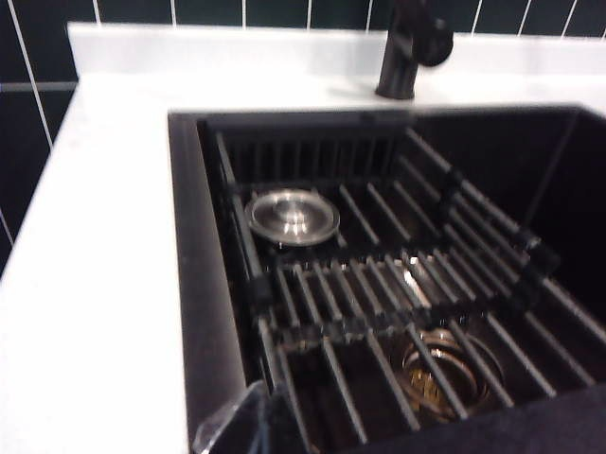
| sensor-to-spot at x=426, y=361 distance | 28.4 centimetres. |
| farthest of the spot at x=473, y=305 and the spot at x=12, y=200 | The spot at x=12, y=200. |
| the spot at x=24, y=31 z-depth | 43.5 centimetres. |
